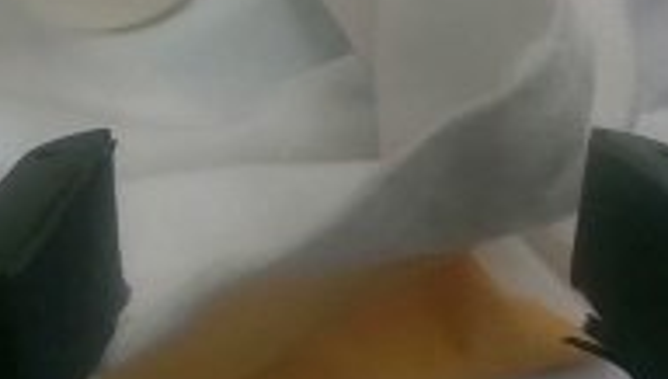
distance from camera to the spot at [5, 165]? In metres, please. 0.175m
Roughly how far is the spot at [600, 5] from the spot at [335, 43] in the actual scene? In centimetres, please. 7.2cm
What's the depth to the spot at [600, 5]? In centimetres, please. 14.8cm
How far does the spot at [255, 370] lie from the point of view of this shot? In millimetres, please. 165mm
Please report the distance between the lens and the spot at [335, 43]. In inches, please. 7.8in
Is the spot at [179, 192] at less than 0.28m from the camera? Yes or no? Yes
